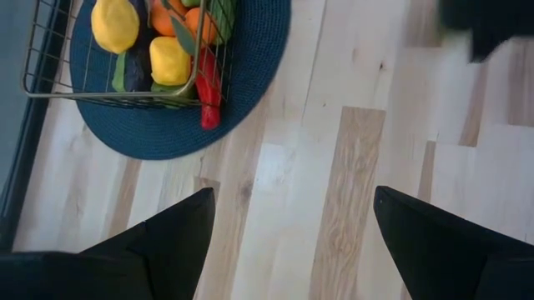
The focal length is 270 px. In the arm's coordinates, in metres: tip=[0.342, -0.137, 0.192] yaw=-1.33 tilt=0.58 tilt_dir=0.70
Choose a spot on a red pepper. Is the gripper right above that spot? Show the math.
Red pepper: pixel (209, 78)
Going straight down, the gripper lands at: (331, 198)
Gap right in the image ≈ -0.132 m
Gap up in the image ≈ 0.139 m
Image right, in the arm's axes = (cos(yaw), sin(yaw)) = (cos(-1.33), sin(-1.33)) = (0.238, -0.971)
Image up, in the arm's axes = (-sin(yaw), cos(yaw)) = (0.971, 0.238)
Move = gap right * image right + gap up * image up = -0.132 * (0.238, -0.971) + 0.139 * (0.971, 0.238) = (0.104, 0.161) m
Target = tip + move = (0.342, -0.137) + (0.104, 0.161) = (0.446, 0.024) m
Distance to move = sqrt(0.104^2 + 0.161^2) = 0.192 m
Lined up (within 0.02 m)? 0.192 >= 0.02, so no
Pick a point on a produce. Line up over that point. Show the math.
Produce: pixel (160, 13)
Going straight down, the gripper lands at: (331, 198)
Gap right in the image ≈ -0.177 m
Gap up in the image ≈ 0.210 m
Image right, in the arm's axes = (cos(yaw), sin(yaw)) = (cos(-1.33), sin(-1.33)) = (0.238, -0.971)
Image up, in the arm's axes = (-sin(yaw), cos(yaw)) = (0.971, 0.238)
Move = gap right * image right + gap up * image up = -0.177 * (0.238, -0.971) + 0.210 * (0.971, 0.238) = (0.162, 0.222) m
Target = tip + move = (0.342, -0.137) + (0.162, 0.222) = (0.504, 0.085) m
Distance to move = sqrt(0.162^2 + 0.222^2) = 0.275 m
Lined up to begin with (within 0.02 m)? 0.275 >= 0.02, so no
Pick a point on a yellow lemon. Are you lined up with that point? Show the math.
Yellow lemon: pixel (113, 15)
Going straight down, the gripper lands at: (331, 198)
Gap right in the image ≈ -0.225 m
Gap up in the image ≈ 0.207 m
Image right, in the arm's axes = (cos(yaw), sin(yaw)) = (cos(-1.33), sin(-1.33)) = (0.238, -0.971)
Image up, in the arm's axes = (-sin(yaw), cos(yaw)) = (0.971, 0.238)
Move = gap right * image right + gap up * image up = -0.225 * (0.238, -0.971) + 0.207 * (0.971, 0.238) = (0.147, 0.268) m
Target = tip + move = (0.342, -0.137) + (0.147, 0.268) = (0.489, 0.131) m
Distance to move = sqrt(0.147^2 + 0.268^2) = 0.306 m
Lined up (within 0.02 m)? 0.306 >= 0.02, so no
